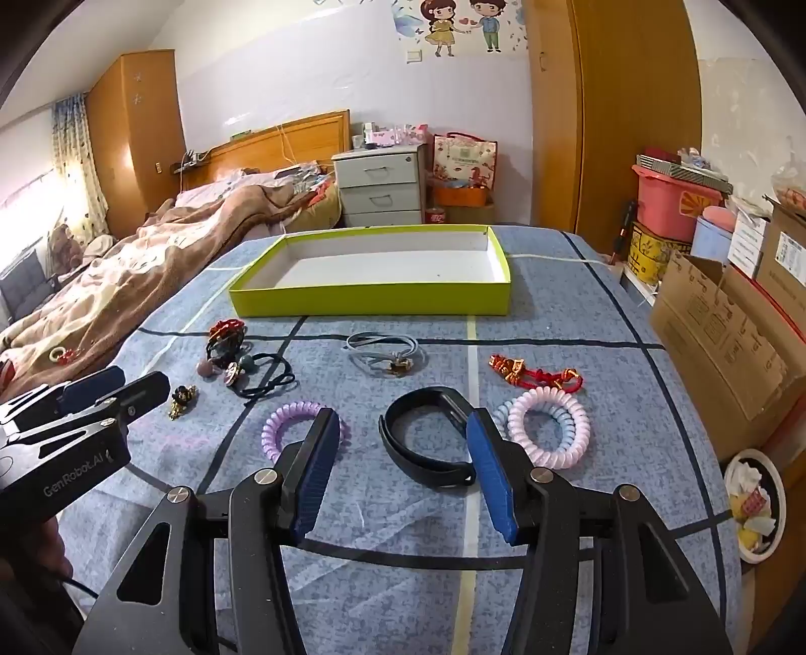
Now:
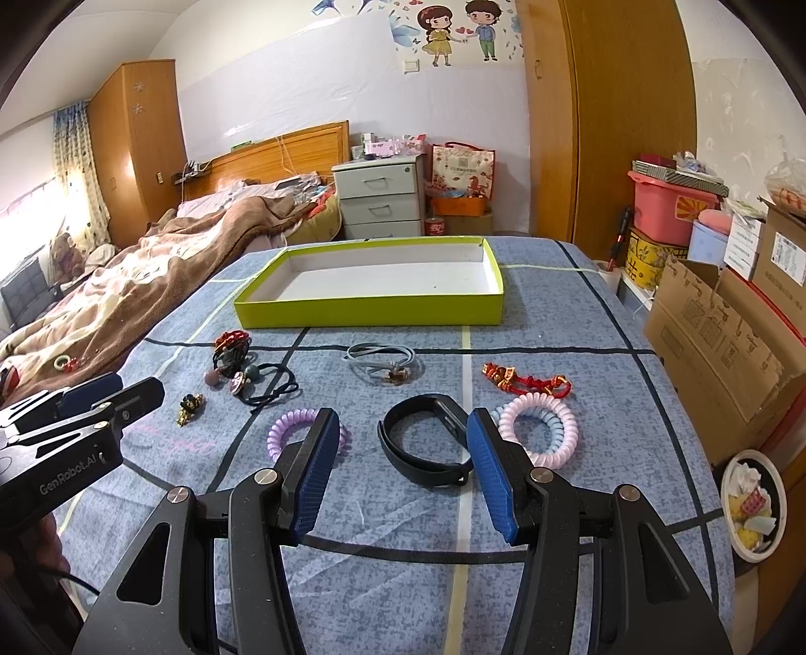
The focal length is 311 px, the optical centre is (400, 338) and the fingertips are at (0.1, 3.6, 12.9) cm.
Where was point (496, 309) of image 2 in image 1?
[503, 298]
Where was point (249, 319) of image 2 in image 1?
[245, 307]
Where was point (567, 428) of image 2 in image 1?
[579, 425]
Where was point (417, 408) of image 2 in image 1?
[421, 401]
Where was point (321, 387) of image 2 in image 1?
[319, 378]
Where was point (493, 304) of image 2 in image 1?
[500, 293]
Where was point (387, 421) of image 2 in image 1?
[389, 415]
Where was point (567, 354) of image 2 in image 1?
[577, 347]
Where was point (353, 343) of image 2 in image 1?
[353, 333]
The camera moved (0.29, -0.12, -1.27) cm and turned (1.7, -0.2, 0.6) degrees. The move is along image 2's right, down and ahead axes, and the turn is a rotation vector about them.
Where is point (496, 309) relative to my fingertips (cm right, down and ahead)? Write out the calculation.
Same point in image 1: (503, 298)
Lens distortion: small
Without the rotation = (503, 298) rotated by (-1.7, 0.2, -0.6) degrees = (503, 306)
Disparity in x = 503 - 496 = 7 px, too small to triangulate
Estimated depth ≈ 26.3 cm
Right of the camera ≈ 8.4 cm
Down from the camera ≈ -2.6 cm
From the fingertips = (right, down, depth) - fingertips = (8.4, -2.6, 26.3) - (0.1, 3.6, 12.9) = (8.3, -6.2, 13.4) cm
Between the fingers? no
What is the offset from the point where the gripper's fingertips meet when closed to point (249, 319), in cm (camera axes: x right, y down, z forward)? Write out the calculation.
Same point in image 1: (245, 307)
Lens distortion: small
Without the rotation = (245, 307) rotated by (-1.7, 0.2, -0.6) degrees = (246, 318)
Disparity in x = 246 - 249 = -3 px, too small to triangulate
Estimated depth ≈ 30.3 cm
Right of the camera ≈ -16.1 cm
Down from the camera ≈ -2.1 cm
From the fingertips = (right, down, depth) - fingertips = (-16.1, -2.1, 30.3) - (0.1, 3.6, 12.9) = (-16.2, -5.7, 17.4) cm
Between the fingers? no
